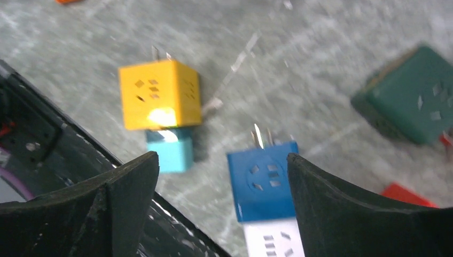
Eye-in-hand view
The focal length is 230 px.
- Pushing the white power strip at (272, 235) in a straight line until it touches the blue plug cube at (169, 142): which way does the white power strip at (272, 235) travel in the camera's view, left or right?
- left
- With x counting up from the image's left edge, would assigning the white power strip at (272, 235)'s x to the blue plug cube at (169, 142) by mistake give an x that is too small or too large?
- too large
